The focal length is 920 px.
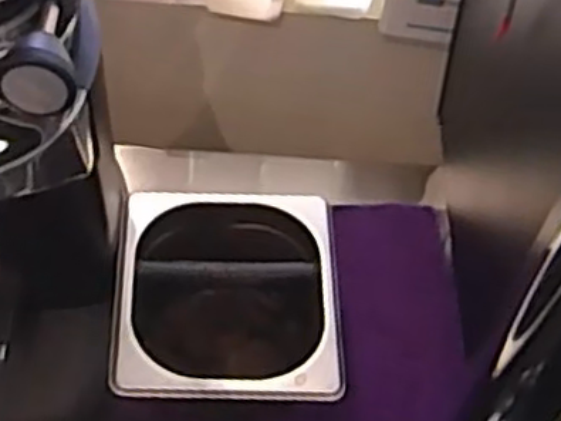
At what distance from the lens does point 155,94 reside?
0.903 meters

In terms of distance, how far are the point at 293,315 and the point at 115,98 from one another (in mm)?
281

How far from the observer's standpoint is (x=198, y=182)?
108.4 cm

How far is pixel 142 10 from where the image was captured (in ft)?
2.748

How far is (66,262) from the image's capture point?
0.669 metres

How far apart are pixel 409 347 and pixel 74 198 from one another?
0.303 meters

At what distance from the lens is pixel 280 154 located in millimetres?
1030

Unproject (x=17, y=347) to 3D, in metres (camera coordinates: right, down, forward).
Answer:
(-0.195, 0.102, 0.666)

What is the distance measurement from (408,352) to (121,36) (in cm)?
38.1

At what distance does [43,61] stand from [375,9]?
0.406m

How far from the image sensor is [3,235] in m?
0.646

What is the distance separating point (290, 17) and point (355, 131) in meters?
0.202

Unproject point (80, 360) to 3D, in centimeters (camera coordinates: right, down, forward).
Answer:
(-14.7, 11.0, 66.2)

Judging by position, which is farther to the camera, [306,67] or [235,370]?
[306,67]

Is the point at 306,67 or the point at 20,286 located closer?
the point at 20,286

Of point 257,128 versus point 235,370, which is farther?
point 257,128

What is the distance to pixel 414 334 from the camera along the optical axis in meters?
0.776

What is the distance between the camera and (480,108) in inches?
29.89

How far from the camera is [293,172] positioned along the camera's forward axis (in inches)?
41.01

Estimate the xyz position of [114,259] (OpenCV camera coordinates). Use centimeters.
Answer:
(-12.5, 3.7, 67.8)

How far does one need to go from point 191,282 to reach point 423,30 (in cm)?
31.1
